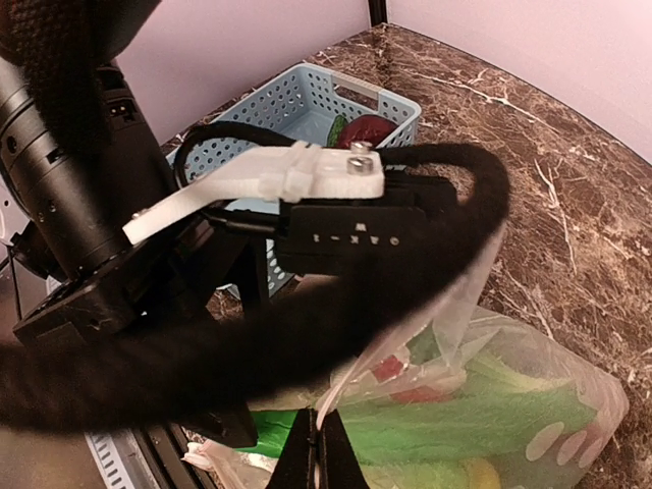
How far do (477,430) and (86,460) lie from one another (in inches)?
16.11

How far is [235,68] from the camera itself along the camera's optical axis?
0.585 meters

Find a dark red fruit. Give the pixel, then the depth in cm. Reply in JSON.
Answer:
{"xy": [364, 131], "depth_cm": 36.9}

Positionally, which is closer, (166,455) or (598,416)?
(598,416)

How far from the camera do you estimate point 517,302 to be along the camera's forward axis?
31.0cm

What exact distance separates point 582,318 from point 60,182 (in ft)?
1.367

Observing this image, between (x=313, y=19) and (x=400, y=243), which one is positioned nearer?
(x=400, y=243)

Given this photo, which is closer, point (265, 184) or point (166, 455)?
point (265, 184)

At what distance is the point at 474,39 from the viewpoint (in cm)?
53.9

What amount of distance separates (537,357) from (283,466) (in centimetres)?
26.6

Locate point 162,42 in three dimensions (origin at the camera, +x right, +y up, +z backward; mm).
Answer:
(-253, 332, -468)

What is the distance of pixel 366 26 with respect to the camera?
0.705m

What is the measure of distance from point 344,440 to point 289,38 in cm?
71.0

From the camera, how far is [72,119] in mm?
81

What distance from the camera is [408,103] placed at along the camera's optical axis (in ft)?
1.198

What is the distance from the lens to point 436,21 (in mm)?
580

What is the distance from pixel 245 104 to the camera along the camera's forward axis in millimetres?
429

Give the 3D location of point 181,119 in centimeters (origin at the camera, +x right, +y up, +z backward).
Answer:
(-24.7, 22.9, -57.9)
